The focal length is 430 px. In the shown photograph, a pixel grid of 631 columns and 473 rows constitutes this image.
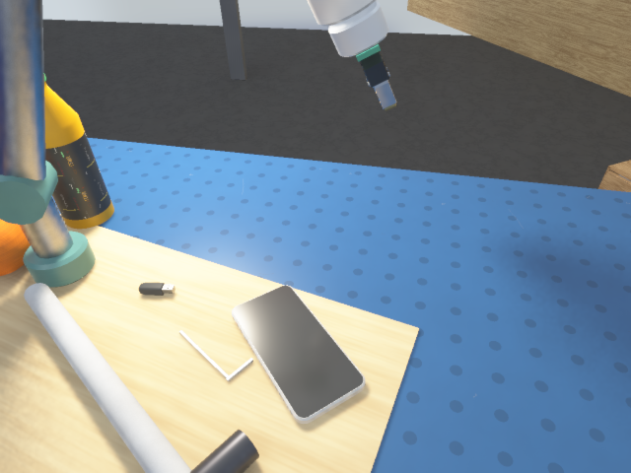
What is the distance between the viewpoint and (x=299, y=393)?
14.96 inches

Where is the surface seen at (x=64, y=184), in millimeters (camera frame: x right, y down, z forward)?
(-314, -65, 543)

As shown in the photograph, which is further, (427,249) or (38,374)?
(427,249)

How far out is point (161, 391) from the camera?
0.394 meters

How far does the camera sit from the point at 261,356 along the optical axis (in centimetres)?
41.1

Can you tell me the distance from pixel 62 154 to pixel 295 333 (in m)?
0.356

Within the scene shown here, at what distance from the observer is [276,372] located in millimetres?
397

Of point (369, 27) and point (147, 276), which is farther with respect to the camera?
point (147, 276)

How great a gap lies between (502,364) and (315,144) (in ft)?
7.218

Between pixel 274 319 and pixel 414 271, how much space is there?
178 mm

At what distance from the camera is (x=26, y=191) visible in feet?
1.398

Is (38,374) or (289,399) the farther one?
(38,374)

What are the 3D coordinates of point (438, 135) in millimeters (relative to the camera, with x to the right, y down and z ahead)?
(723, -595, 2555)

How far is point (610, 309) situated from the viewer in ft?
1.507

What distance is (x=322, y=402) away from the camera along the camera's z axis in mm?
373

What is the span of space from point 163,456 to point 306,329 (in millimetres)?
168

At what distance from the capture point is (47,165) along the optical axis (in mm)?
466
